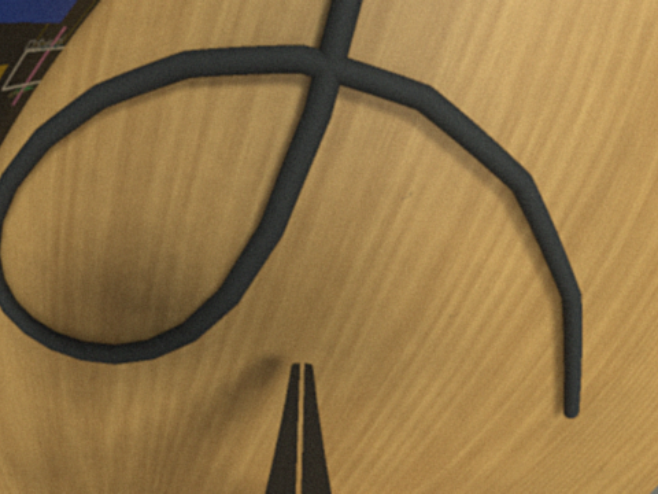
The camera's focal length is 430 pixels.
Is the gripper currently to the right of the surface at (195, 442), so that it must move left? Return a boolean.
true
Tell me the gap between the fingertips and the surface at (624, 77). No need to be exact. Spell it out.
twelve centimetres
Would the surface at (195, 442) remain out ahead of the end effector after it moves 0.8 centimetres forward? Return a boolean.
true
